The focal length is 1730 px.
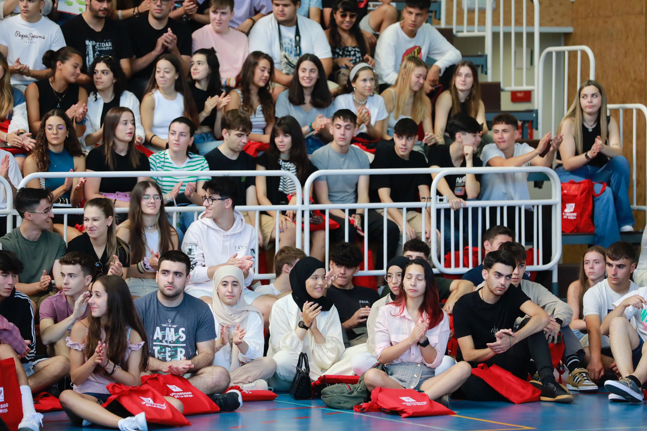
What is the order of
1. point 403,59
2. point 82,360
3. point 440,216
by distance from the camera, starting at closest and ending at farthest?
1. point 82,360
2. point 440,216
3. point 403,59

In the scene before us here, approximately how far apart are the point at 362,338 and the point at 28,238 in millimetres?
2625

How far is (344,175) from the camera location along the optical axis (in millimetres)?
14891

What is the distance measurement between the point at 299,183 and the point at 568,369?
2527 millimetres

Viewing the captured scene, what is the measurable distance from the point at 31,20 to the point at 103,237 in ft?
15.2

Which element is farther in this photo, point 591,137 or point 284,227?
point 591,137

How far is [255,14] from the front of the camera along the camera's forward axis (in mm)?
18937

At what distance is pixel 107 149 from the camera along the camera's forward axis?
1381 centimetres

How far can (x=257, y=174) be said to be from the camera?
13.0m

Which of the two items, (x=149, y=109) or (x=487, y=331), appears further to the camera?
(x=149, y=109)

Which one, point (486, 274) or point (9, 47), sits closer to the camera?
point (486, 274)

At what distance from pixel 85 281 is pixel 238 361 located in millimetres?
1287

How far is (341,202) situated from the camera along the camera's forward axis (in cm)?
1502

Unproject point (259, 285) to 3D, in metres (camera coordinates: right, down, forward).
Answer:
(-0.50, 0.56, 13.70)

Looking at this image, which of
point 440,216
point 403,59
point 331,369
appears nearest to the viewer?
point 331,369

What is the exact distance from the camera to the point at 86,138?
15.1 meters

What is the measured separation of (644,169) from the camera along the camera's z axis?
20.2 meters

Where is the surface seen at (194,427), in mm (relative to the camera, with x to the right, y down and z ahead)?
(-707, 1164, 9508)

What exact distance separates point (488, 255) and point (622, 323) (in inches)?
42.7

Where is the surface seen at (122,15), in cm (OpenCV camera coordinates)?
(-202, -200, 1733)

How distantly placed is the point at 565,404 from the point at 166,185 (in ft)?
13.3

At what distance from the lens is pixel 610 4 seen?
21.4 meters

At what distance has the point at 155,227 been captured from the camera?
12531mm
